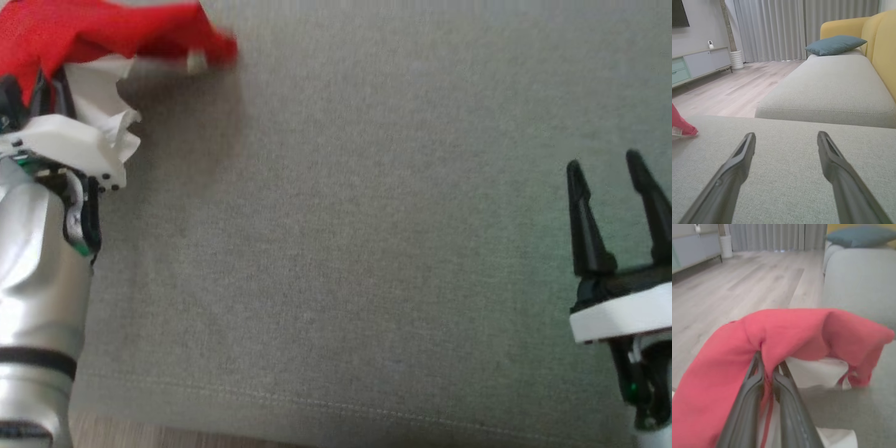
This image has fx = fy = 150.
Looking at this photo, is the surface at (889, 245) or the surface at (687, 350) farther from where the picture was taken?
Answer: the surface at (889, 245)
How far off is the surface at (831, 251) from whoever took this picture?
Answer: 1.45 m
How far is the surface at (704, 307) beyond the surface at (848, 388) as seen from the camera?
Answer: 1.04 m
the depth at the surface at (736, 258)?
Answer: 2.89 m
